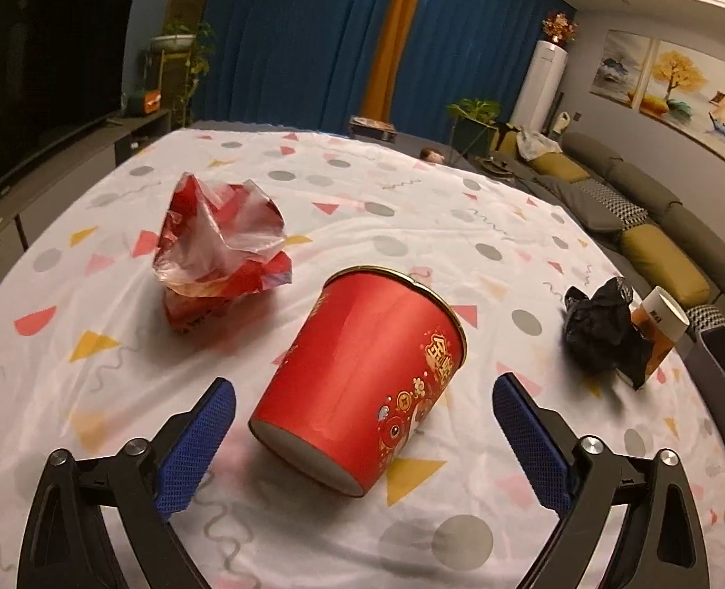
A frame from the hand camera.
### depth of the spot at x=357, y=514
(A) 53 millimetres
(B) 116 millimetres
(B) 116 millimetres

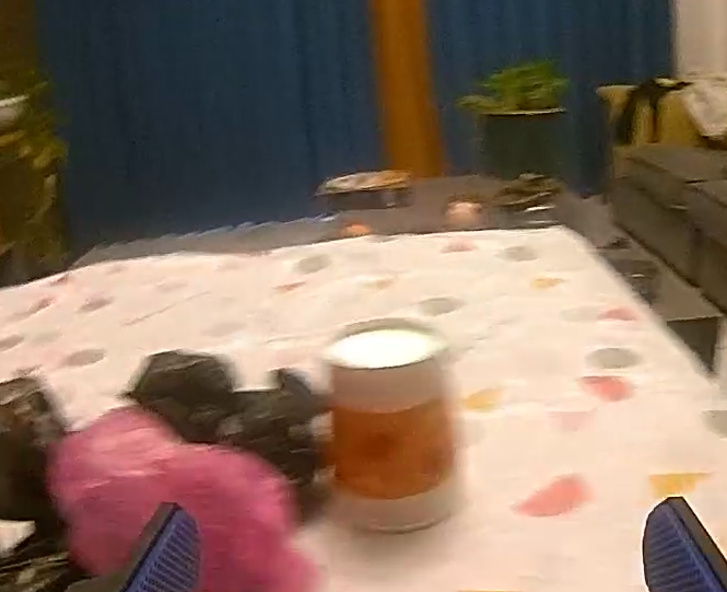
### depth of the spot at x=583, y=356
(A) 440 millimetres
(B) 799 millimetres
(A) 440 millimetres

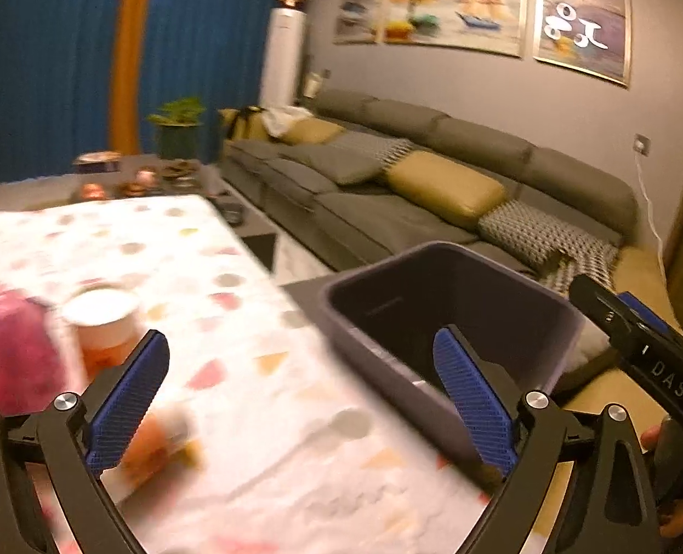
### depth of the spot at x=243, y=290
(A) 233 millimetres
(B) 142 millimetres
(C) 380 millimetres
(C) 380 millimetres

